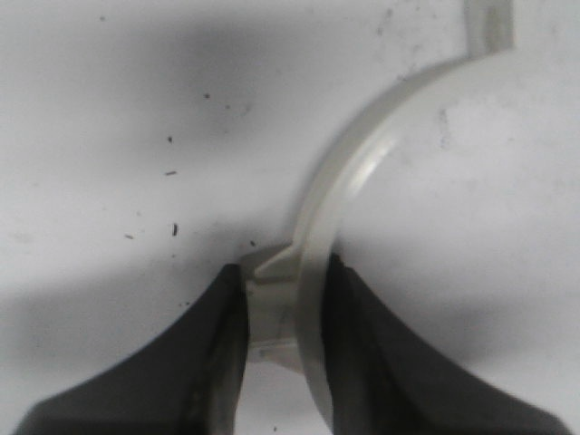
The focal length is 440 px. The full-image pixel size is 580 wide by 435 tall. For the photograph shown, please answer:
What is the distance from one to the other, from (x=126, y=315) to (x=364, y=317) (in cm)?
6.9

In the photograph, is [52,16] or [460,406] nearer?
[460,406]

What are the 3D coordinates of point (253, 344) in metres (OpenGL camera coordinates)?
(-0.010, -0.040, -0.122)

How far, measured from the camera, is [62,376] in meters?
0.125

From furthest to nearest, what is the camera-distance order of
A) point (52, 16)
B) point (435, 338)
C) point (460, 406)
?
1. point (435, 338)
2. point (52, 16)
3. point (460, 406)

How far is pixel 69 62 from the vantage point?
0.365 feet

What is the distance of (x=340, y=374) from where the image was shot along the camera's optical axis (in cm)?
10.4

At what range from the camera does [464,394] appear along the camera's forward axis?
6.8 centimetres

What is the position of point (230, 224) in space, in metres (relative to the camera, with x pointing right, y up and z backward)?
(-0.017, -0.007, -0.123)

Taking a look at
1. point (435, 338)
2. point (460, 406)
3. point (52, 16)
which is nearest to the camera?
point (460, 406)

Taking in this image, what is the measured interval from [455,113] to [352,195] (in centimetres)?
3.8

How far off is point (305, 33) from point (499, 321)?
103mm

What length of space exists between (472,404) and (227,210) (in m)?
0.076

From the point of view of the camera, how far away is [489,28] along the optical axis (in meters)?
0.121

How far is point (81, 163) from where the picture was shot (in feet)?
0.379

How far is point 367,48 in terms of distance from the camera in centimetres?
11.8

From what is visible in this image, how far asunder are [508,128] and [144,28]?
102 millimetres

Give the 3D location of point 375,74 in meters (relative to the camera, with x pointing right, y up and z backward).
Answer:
(0.023, 0.033, -0.120)

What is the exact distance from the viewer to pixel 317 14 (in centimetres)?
11.5

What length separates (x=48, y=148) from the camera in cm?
11.4

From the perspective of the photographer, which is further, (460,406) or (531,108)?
(531,108)
